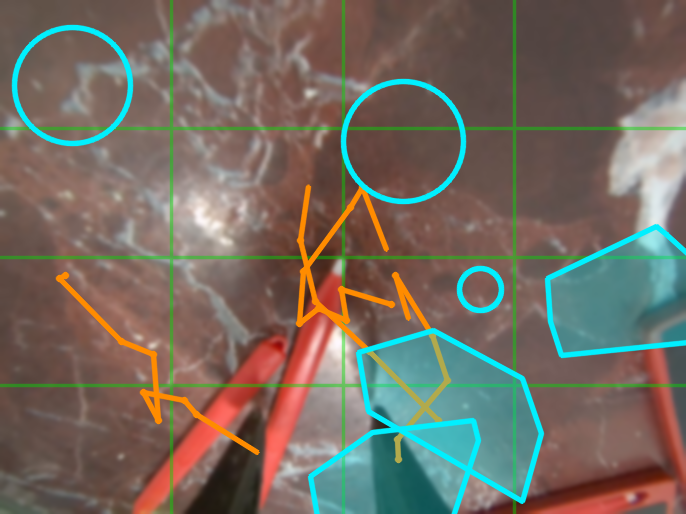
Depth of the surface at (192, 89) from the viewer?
5.9 centimeters
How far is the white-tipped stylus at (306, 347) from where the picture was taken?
8.5 centimeters
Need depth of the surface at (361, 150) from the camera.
6.8 centimeters
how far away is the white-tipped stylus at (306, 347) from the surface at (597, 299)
8.6 centimeters
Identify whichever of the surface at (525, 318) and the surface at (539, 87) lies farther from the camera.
The surface at (525, 318)
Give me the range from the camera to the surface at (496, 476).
12.7 centimeters
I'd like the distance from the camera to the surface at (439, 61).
6.2 centimeters
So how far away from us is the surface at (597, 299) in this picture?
9.2 centimeters
